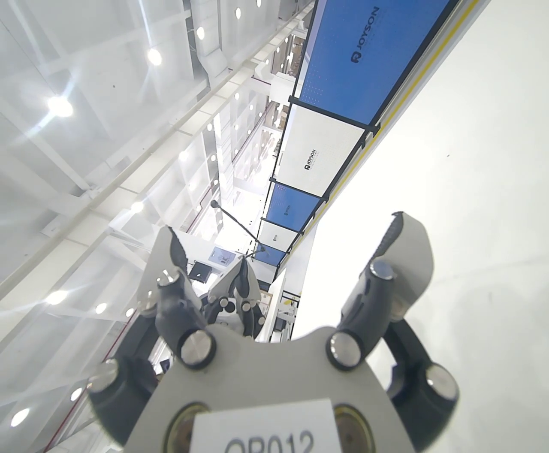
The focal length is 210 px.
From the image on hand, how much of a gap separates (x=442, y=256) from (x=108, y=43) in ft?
16.260

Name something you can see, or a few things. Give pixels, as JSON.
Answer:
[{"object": "slim dark strip", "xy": [241, 228]}]

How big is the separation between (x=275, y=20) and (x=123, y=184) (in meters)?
6.905

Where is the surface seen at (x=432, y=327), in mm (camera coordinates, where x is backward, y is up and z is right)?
(-190, -109, 151)

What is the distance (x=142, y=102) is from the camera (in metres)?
3.931

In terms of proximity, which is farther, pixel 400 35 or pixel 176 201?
pixel 176 201

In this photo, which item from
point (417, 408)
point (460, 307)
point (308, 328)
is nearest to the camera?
point (417, 408)

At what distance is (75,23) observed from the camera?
2.591 meters

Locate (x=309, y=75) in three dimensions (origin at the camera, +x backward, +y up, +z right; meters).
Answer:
(-2.047, 1.496, 0.333)

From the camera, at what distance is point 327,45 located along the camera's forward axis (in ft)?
5.971

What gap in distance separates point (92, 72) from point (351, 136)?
4.127 metres

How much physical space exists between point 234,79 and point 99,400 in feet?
22.679

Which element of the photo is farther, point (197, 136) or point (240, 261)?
point (197, 136)

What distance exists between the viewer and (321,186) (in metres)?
3.125

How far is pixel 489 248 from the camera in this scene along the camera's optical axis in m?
0.166

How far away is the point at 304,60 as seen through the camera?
1968 mm

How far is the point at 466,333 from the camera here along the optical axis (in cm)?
15.9

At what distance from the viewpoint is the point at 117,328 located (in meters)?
4.464
